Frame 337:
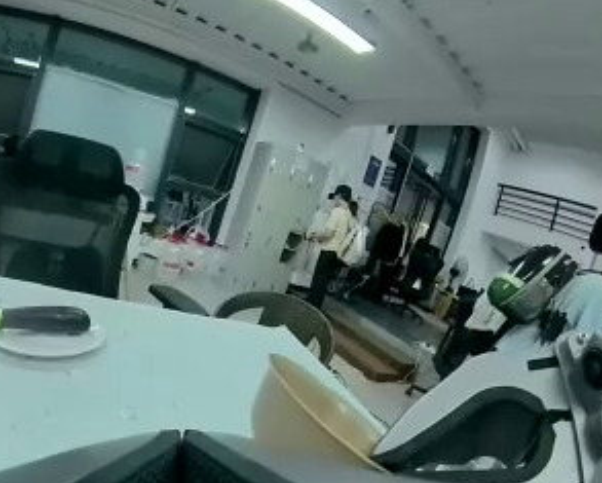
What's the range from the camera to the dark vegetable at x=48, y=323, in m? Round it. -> 0.3 m
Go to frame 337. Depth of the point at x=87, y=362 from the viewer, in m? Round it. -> 0.3 m
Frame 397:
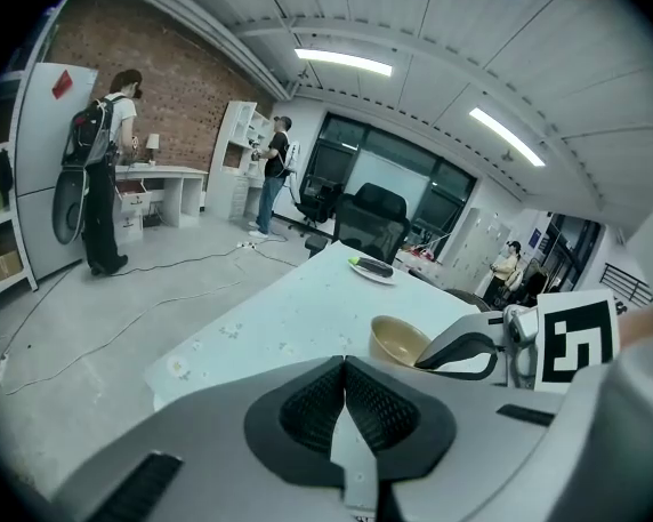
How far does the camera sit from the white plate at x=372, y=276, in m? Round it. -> 0.5 m
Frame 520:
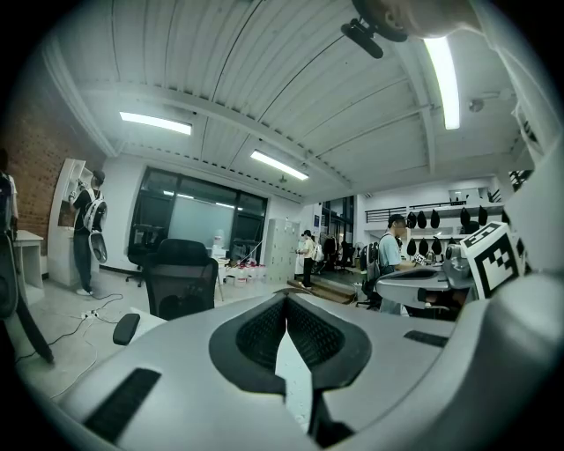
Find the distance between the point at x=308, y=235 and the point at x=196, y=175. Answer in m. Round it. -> 3.3 m
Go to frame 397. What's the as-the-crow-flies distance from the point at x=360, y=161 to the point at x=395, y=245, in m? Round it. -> 3.1 m
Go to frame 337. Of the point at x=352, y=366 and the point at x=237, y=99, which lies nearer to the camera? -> the point at x=352, y=366
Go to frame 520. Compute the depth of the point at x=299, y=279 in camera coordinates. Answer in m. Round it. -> 3.7 m
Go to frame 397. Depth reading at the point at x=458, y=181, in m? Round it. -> 3.0 m
